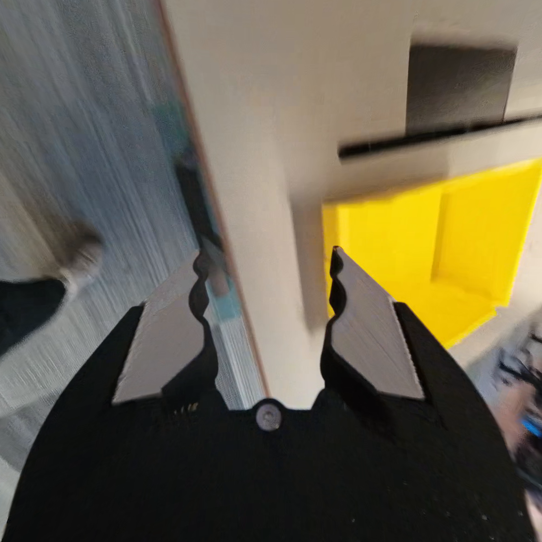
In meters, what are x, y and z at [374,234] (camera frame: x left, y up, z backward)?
(-0.148, 0.052, -0.326)

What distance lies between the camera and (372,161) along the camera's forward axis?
288 mm

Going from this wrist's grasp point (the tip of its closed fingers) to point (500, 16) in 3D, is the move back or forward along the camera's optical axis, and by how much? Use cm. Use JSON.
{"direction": "forward", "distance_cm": 16.4}

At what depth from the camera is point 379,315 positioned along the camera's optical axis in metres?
0.084

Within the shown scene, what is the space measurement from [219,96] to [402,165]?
254 millimetres

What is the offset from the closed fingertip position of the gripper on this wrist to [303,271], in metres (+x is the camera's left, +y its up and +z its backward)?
(-0.041, -0.016, -0.137)

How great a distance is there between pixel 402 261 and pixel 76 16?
1.094 m

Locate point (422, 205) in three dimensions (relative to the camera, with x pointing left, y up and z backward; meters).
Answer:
(-0.238, 0.102, -0.357)

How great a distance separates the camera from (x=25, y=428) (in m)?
0.888

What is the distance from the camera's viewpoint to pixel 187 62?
0.178 metres

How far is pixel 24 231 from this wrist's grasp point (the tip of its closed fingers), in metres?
0.994

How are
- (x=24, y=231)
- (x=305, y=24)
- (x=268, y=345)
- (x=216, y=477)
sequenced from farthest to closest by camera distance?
(x=24, y=231) > (x=268, y=345) > (x=305, y=24) > (x=216, y=477)

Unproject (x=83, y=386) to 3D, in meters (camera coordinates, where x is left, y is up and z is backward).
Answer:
(0.051, -0.031, -0.062)

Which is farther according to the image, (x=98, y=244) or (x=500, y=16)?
(x=98, y=244)

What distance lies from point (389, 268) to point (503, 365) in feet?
15.247

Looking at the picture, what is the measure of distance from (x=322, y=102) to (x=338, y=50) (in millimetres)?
49

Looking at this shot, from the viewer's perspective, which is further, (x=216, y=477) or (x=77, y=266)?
(x=77, y=266)

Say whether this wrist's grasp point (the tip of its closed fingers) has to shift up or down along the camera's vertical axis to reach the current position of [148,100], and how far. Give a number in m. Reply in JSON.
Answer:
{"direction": "up", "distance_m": 0.570}

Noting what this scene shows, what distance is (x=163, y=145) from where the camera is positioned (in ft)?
2.744

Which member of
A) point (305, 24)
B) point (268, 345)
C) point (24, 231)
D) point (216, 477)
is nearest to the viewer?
point (216, 477)

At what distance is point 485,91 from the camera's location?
1.140 feet

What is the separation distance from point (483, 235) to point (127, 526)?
1.578ft

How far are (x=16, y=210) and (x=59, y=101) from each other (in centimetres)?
36.1

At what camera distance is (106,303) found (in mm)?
897

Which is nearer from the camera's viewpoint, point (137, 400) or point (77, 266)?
point (137, 400)

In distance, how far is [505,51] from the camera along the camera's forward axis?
1.124 ft

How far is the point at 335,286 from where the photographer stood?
104 millimetres
